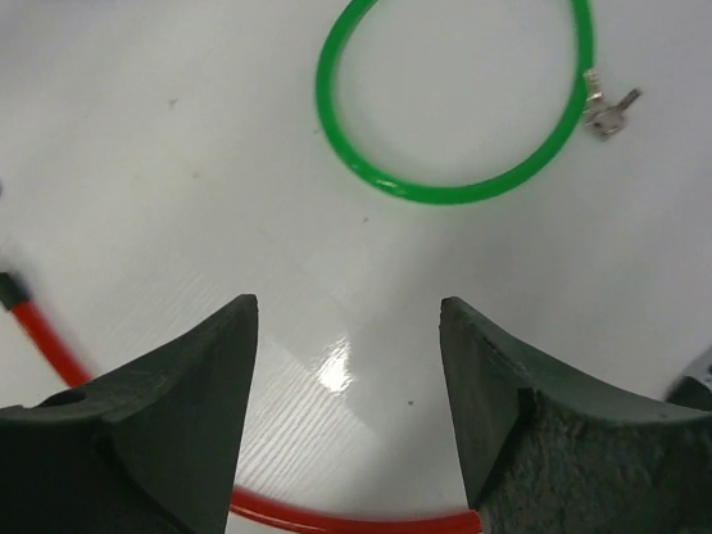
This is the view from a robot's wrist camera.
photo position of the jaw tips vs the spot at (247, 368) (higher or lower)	higher
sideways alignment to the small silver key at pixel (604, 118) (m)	right by 0.173
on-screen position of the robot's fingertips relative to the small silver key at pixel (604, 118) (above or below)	below
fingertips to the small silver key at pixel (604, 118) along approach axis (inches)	8.1
